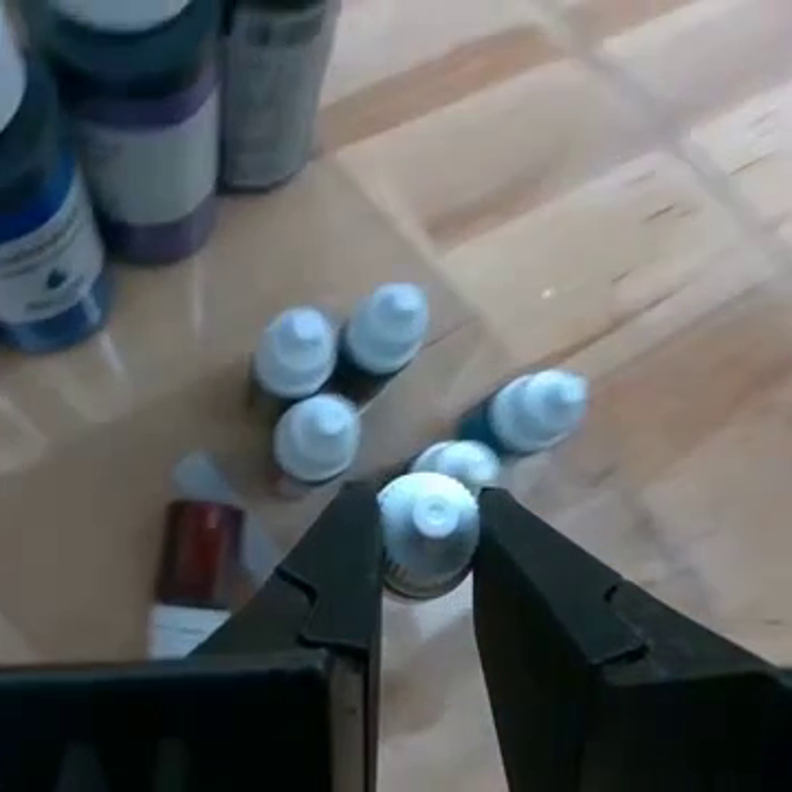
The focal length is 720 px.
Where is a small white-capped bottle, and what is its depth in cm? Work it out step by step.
Pixel: (522, 421)
Endpoints: (505, 385), (551, 447)
Size in the image = sqrt((551 - 505)^2 + (447 - 385)^2) = 77 px
Real size: about 1.8 cm
Distance from the camera = focal length * real size / size in the image = 720 * 1.8 / 77 = 16.8 cm
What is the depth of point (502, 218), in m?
0.226
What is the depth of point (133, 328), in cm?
19.0
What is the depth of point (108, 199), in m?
0.163
